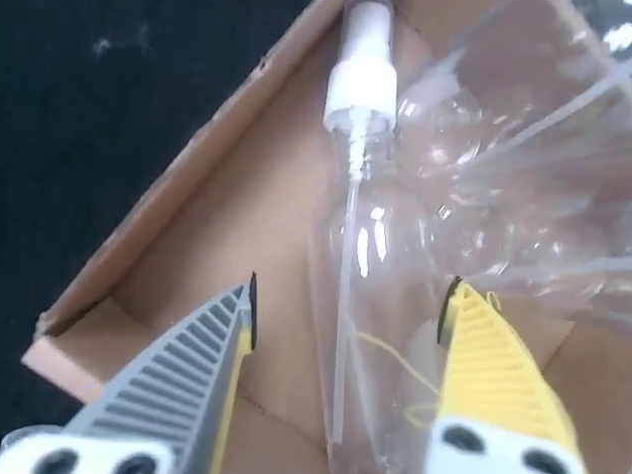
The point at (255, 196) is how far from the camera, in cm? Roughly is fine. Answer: approximately 16 centimetres
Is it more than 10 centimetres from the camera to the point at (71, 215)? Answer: yep
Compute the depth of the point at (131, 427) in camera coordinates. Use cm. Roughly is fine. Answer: approximately 8 centimetres
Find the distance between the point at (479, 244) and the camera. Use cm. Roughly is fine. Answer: approximately 17 centimetres
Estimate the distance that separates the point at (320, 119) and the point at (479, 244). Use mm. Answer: approximately 75 millimetres
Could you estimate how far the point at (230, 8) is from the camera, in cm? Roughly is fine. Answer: approximately 16 centimetres
